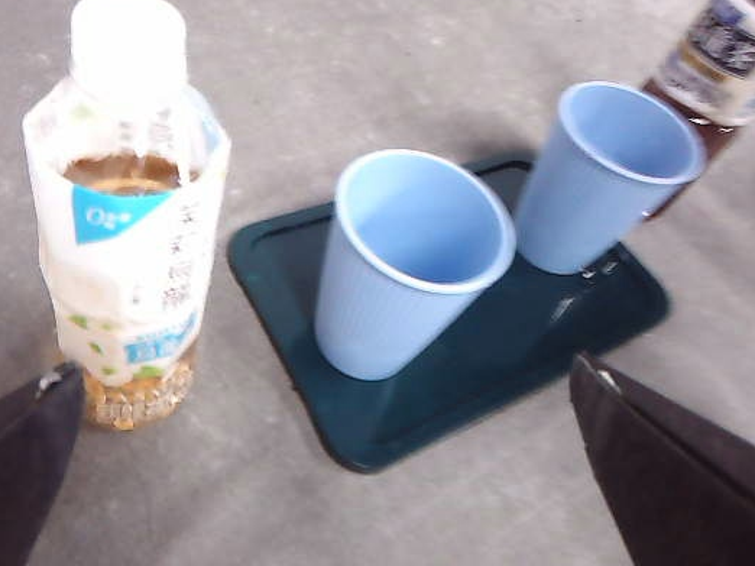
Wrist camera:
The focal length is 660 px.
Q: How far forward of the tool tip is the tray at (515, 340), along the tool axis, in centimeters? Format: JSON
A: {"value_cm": 24.1}
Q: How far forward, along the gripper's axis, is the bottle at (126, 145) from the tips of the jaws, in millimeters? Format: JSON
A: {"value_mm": 84}
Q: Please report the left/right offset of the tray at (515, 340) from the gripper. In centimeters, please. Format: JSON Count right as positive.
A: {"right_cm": 11.1}
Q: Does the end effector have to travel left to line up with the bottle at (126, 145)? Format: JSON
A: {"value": true}
